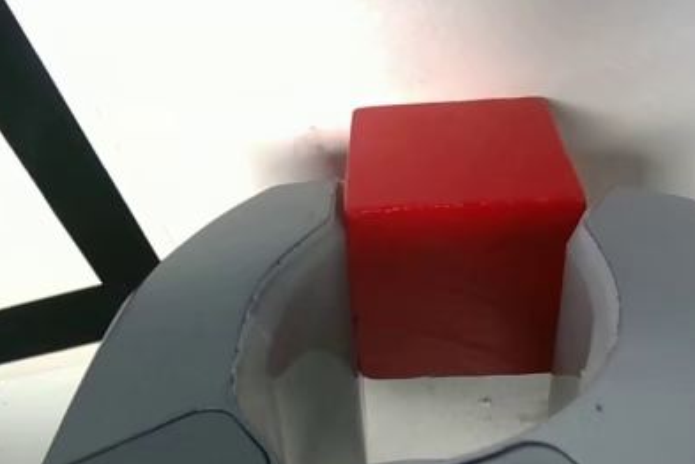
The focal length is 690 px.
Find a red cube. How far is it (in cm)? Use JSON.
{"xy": [462, 199], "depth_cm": 10.9}
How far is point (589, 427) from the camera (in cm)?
6.4
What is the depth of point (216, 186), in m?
0.159
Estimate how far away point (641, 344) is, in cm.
7.3
